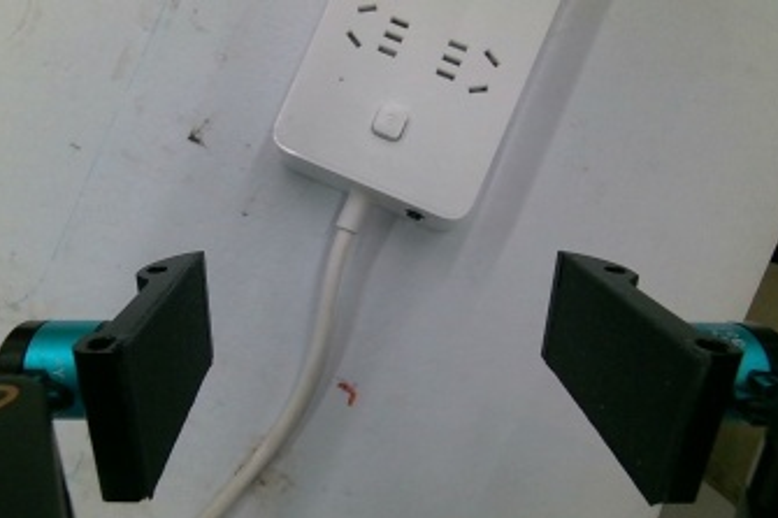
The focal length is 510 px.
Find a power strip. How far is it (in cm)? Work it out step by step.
Pixel: (419, 63)
Opposite edges: (314, 38), (509, 120)
Size in pixels = √((509 − 314)² + (120 − 38)²) = 212 px
Actual size ≈ 8.5 cm
Depth = focal length × actual size ÷ size in pixels = 510 × 8.5 ÷ 212 = 20.4 cm
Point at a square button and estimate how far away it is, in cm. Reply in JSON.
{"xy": [391, 121], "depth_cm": 19.9}
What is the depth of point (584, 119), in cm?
22.6
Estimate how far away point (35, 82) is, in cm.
23.9
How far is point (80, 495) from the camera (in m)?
0.231
